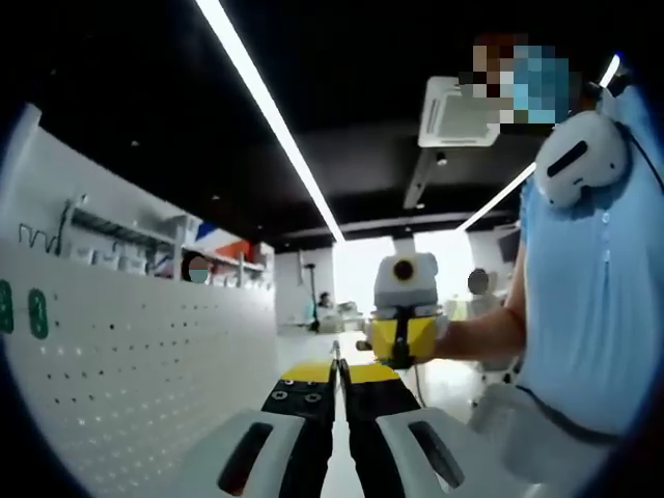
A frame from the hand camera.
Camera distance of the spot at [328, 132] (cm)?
Somewhere near 226.8cm.

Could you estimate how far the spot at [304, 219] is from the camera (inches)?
It's about 177.6in away.

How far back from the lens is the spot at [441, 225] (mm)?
Around 5154mm.

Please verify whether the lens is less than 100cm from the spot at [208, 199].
no

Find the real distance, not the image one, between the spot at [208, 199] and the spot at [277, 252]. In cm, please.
295.4cm or so.

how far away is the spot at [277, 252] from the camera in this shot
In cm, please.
It's roughly 572.7cm from the lens.

